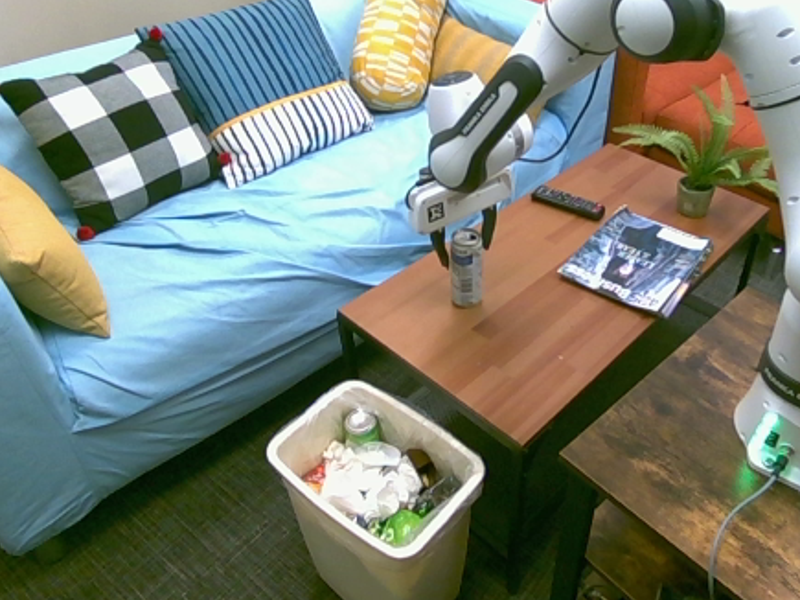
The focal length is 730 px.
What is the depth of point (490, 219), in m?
1.31
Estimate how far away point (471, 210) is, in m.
1.26
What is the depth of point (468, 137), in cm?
100.9
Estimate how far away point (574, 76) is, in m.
0.94
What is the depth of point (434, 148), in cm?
105.1
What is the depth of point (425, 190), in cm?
119.9
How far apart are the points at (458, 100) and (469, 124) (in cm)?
12.7
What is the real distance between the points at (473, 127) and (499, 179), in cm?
28.1
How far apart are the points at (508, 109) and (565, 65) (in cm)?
9.3
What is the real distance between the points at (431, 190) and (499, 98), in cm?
28.5
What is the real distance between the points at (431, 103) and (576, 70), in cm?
28.3
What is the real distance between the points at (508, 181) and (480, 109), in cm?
31.1
